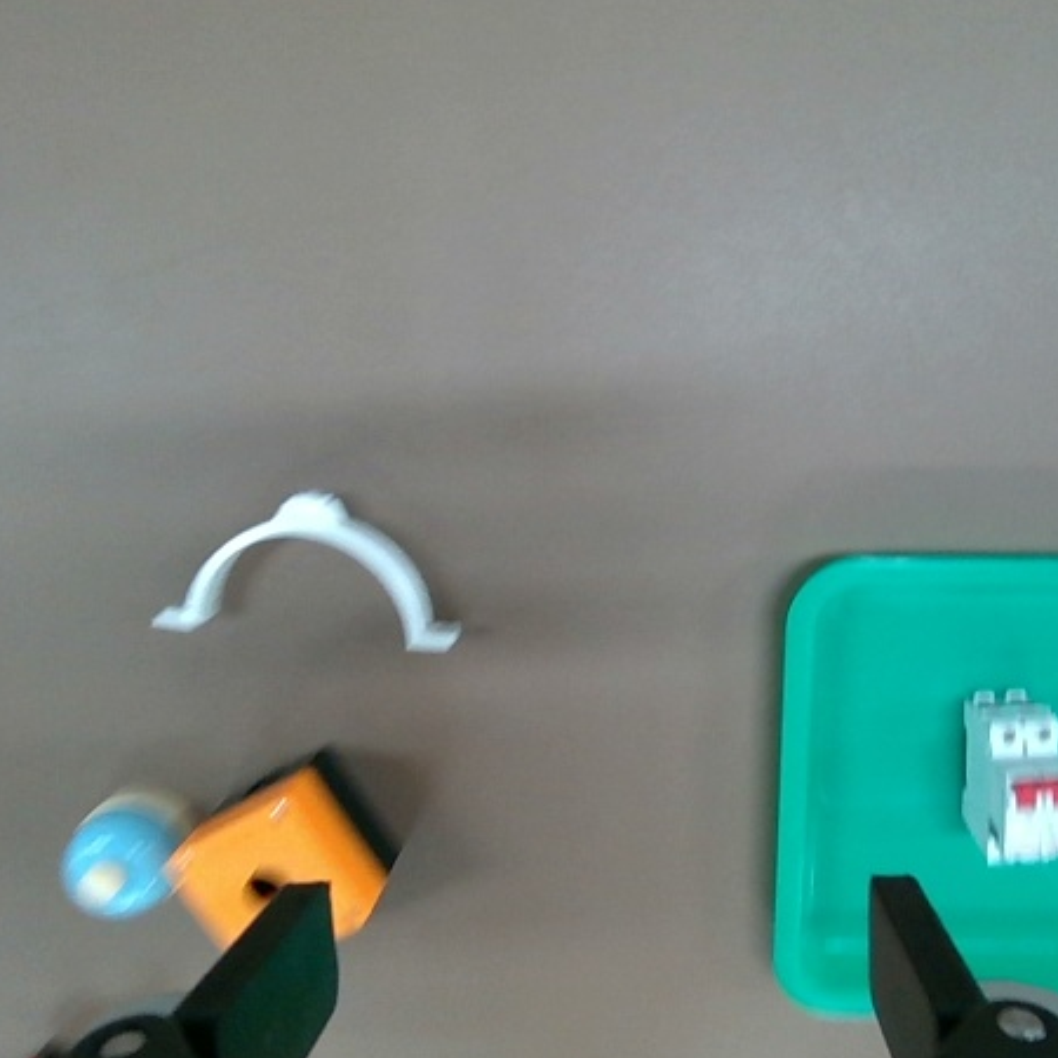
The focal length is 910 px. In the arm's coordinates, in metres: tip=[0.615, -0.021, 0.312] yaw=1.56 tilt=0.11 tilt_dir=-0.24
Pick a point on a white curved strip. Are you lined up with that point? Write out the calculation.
White curved strip: pixel (313, 518)
Going straight down, the gripper lands at: (648, 545)
Offset right in the picture ~ -0.167 m
Offset up in the picture ~ 0.018 m
Picture right, in the arm's axes = (cos(yaw), sin(yaw)) = (cos(1.56), sin(1.56)) = (0.011, 1.000)
Picture up, in the arm's axes = (-sin(yaw), cos(yaw)) = (-1.000, 0.011)
Move = offset right * picture right + offset up * picture up = -0.167 * (0.011, 1.000) + 0.018 * (-1.000, 0.011) = (-0.020, -0.167) m
New position = tip + move = (0.615, -0.021) + (-0.020, -0.167) = (0.595, -0.188) m
Distance to move = sqrt((-0.020)**2 + (-0.167)**2) = 0.168 m
Lined up (within 0.02 m)? 0.168 >= 0.02, so no
